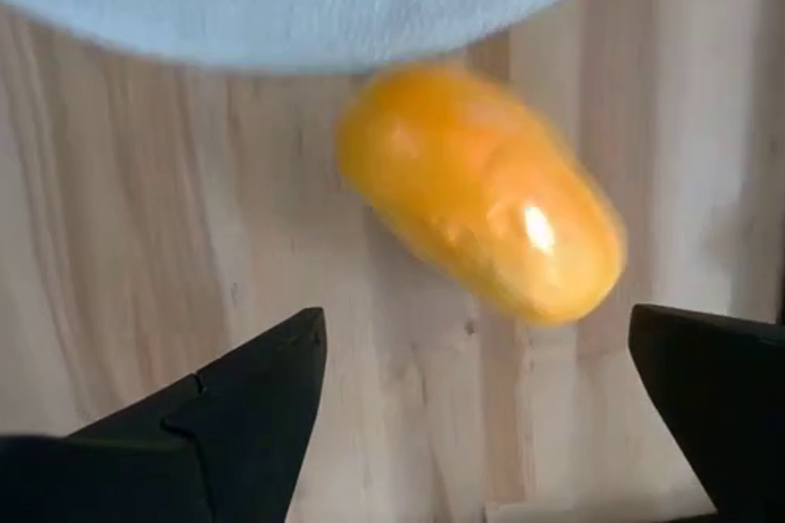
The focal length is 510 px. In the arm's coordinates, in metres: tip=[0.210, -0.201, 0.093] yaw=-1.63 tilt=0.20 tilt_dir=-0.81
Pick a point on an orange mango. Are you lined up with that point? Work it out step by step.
Orange mango: at (480, 191)
Where the gripper would land: (443, 263)
Error right in the picture ≈ 0.011 m
Error up in the picture ≈ 0.024 m
Picture right, in the arm's axes = (cos(yaw), sin(yaw)) = (cos(-1.63), sin(-1.63)) = (-0.059, -0.998)
Picture up, in the arm's axes = (-sin(yaw), cos(yaw)) = (0.998, -0.059)
Move = error right * picture right + error up * picture up = 0.011 * (-0.059, -0.998) + 0.024 * (0.998, -0.059) = (0.023, -0.012) m
Goal = tip + move = (0.210, -0.201) + (0.023, -0.012) = (0.233, -0.213) m
Distance to move = sqrt(0.023^2 + (-0.012)^2) = 0.026 m
Lined up (within 0.02 m)? 0.026 >= 0.02, so no
